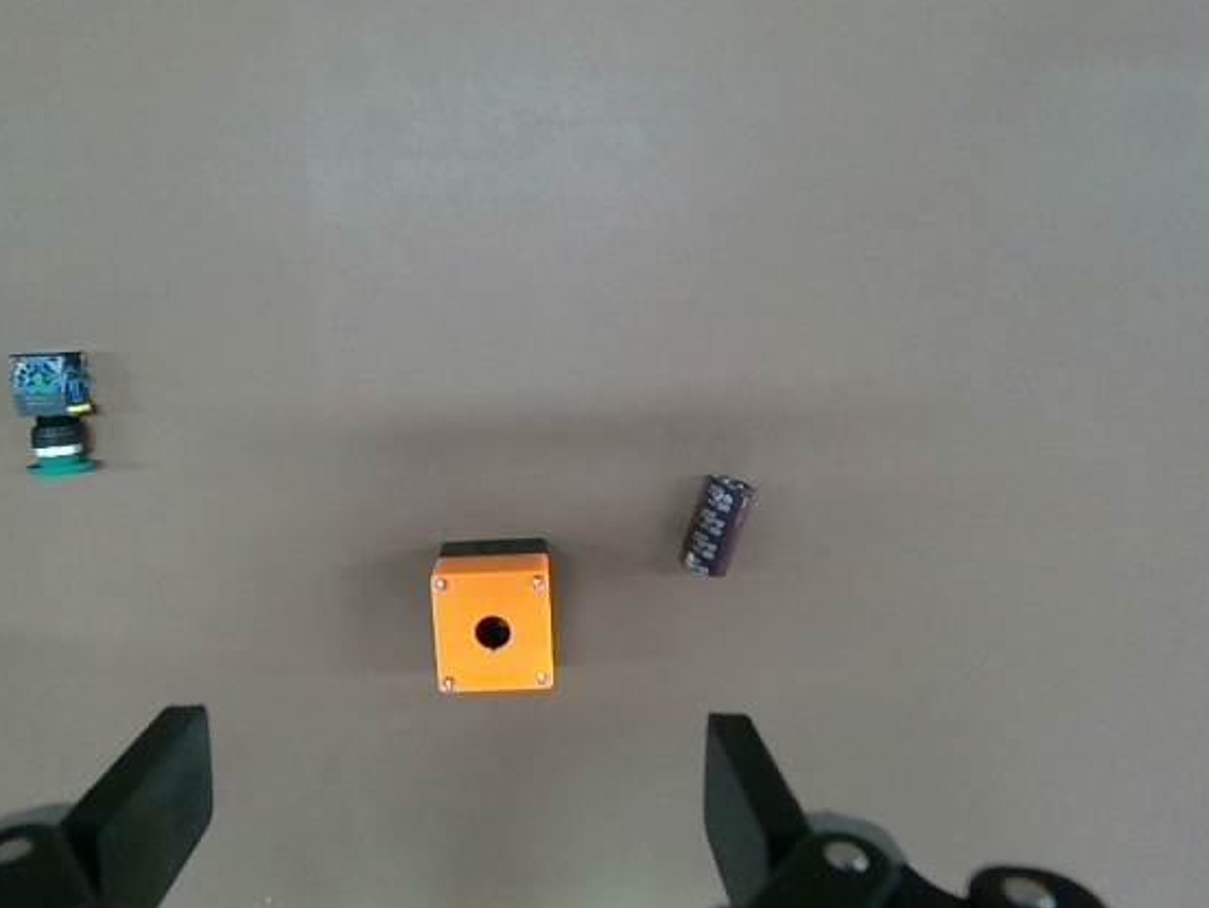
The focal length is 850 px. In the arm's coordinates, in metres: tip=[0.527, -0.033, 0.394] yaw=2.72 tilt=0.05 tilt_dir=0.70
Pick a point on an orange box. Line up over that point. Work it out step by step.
Orange box: at (488, 587)
Spot straight below the gripper: (512, 418)
Error right in the image ~ -0.014 m
Error up in the image ~ -0.095 m
Image right, in the arm's axes = (cos(yaw), sin(yaw)) = (cos(2.72), sin(2.72)) = (-0.912, 0.409)
Image up, in the arm's axes = (-sin(yaw), cos(yaw)) = (-0.409, -0.912)
Move = error right * image right + error up * image up = -0.014 * (-0.912, 0.409) + (-0.095) * (-0.409, -0.912) = (0.052, 0.081) m
Goal = tip + move = (0.527, -0.033) + (0.052, 0.081) = (0.579, 0.048) m
Length of the move = sqrt(0.052**2 + 0.081**2) = 0.096 m
Already lined up (within 0.02 m)? 0.096 >= 0.02, so no
